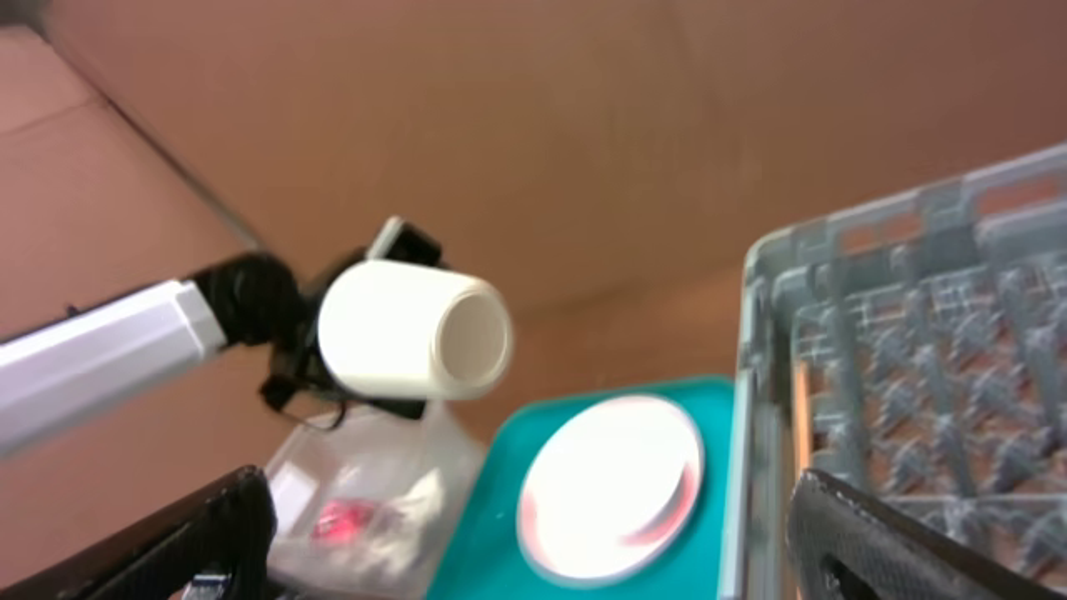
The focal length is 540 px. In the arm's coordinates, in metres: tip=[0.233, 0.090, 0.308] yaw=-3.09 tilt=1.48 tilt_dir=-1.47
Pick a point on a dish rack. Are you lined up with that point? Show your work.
Dish rack: at (902, 350)
Going straight down, the gripper lands: below the picture
Offset right in the picture ≈ 0.150 m
Offset up in the picture ≈ 0.273 m
Picture right, in the arm's axes = (cos(yaw), sin(yaw)) = (cos(-3.09), sin(-3.09)) = (-0.999, -0.052)
Picture up, in the arm's axes = (-sin(yaw), cos(yaw)) = (0.052, -0.999)
Move = offset right × picture right + offset up × picture up = 0.150 × (-0.999, -0.052) + 0.273 × (0.052, -0.999) = (-0.136, -0.281) m
Target = tip + move = (0.233, 0.090) + (-0.136, -0.281) = (0.097, -0.191) m
Distance to move = √((-0.136)² + (-0.281)²) = 0.312 m
Lined up (within 0.02 m)? 0.312 ≥ 0.02, so no
